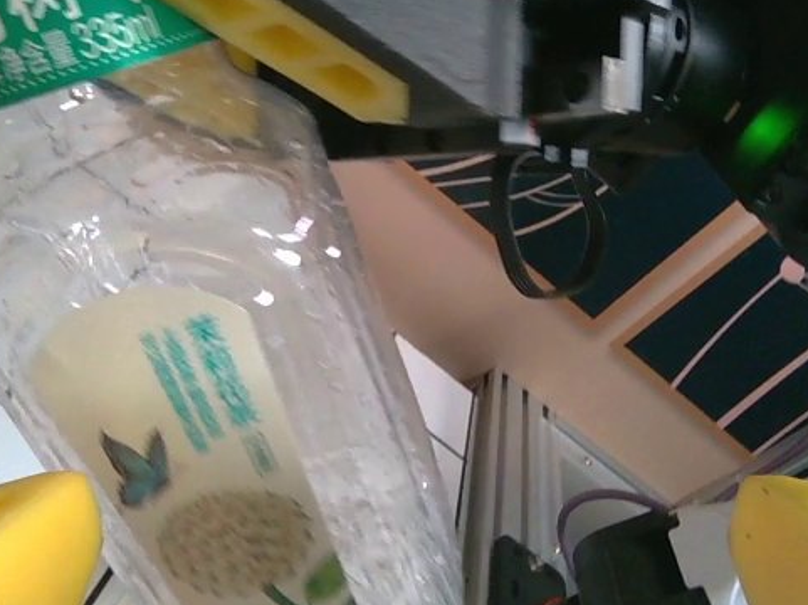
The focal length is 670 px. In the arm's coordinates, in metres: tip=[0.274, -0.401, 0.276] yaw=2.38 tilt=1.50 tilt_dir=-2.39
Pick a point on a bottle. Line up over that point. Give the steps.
Bottle: at (167, 311)
Going straight down, the gripper lands at: (298, 601)
Error right in the picture: about -0.042 m
Error up in the picture: about 0.009 m
Picture right, in the arm's axes = (cos(yaw), sin(yaw)) = (cos(2.38), sin(2.38)) = (-0.724, 0.690)
Picture up, in the arm's axes = (-sin(yaw), cos(yaw)) = (-0.690, -0.724)
Move = error right * picture right + error up * picture up = -0.042 * (-0.724, 0.690) + 0.009 * (-0.690, -0.724) = (0.024, -0.035) m
Goal = tip + move = (0.274, -0.401) + (0.024, -0.035) = (0.298, -0.436) m
Length of the move = sqrt(0.024^2 + (-0.035)^2) = 0.042 m
Lined up before moving (within 0.02 m)? 0.042 >= 0.02, so no
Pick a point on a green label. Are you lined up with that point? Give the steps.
Green label: at (17, 15)
Going straight down, the gripper lands at: (298, 601)
Error right in the picture: about -0.077 m
Error up in the picture: about 0.024 m
Picture right, in the arm's axes = (cos(yaw), sin(yaw)) = (cos(2.38), sin(2.38)) = (-0.724, 0.690)
Picture up, in the arm's axes = (-sin(yaw), cos(yaw)) = (-0.690, -0.724)
Move = error right * picture right + error up * picture up = -0.077 * (-0.724, 0.690) + 0.024 * (-0.690, -0.724) = (0.039, -0.071) m
Goal = tip + move = (0.274, -0.401) + (0.039, -0.071) = (0.313, -0.472) m
Length of the move = sqrt(0.039^2 + (-0.071)^2) = 0.081 m
Lined up (within 0.02 m)? 0.081 >= 0.02, so no
